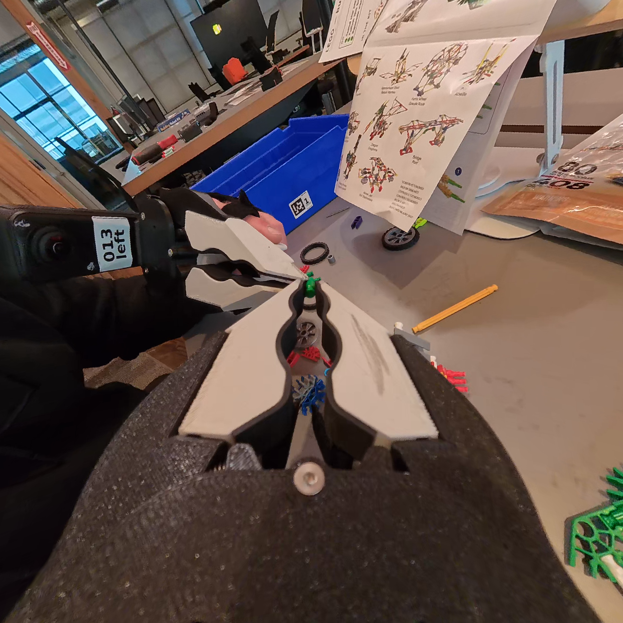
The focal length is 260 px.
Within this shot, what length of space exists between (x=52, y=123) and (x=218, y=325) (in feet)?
22.27

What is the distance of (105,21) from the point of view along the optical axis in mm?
4600

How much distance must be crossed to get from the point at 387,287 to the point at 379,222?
136mm

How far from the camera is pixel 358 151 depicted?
0.28 m

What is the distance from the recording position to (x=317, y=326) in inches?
11.84

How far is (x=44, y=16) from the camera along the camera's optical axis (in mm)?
3969

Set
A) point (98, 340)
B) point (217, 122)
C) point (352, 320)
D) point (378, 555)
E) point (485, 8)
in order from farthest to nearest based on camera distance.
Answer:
point (217, 122) → point (98, 340) → point (485, 8) → point (352, 320) → point (378, 555)

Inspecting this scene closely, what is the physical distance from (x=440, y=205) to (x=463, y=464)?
0.28 metres

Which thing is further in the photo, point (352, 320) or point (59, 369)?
point (59, 369)

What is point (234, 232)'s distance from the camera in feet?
0.53

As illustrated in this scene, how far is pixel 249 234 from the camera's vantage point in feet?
0.53

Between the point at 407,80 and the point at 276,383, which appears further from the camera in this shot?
the point at 407,80

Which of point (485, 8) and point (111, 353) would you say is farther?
point (111, 353)

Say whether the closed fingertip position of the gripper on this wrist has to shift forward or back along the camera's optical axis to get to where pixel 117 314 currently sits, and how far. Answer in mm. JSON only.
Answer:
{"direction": "forward", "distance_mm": 207}

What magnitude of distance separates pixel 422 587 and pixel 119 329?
42.6 cm

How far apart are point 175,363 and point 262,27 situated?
6261 millimetres

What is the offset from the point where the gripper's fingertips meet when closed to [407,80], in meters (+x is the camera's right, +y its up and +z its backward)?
(0.086, 0.193, -0.082)

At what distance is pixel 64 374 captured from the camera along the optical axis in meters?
0.27

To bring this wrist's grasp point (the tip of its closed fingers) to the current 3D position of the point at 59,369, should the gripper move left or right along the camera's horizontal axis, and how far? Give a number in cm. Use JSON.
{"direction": "left", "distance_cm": 25.6}

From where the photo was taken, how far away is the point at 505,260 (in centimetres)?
26.3

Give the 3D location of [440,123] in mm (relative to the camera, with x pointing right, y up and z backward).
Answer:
(101, 148, -205)

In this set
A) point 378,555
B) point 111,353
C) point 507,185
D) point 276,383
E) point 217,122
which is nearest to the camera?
point 378,555

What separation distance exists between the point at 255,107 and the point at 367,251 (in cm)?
66.2

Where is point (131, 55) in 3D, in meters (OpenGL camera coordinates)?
(-3.391, 4.819, -4.917)

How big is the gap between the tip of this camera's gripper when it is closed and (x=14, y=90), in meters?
7.07

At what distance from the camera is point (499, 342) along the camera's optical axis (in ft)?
0.71

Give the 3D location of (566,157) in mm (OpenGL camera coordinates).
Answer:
(302, 182, -310)
